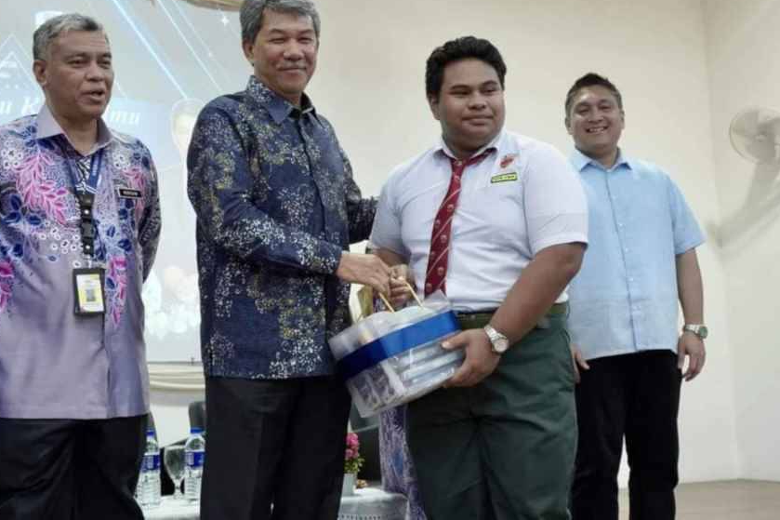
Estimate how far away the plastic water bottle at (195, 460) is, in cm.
371.7
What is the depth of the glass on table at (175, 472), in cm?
395.7
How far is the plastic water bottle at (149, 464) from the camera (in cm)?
354.9
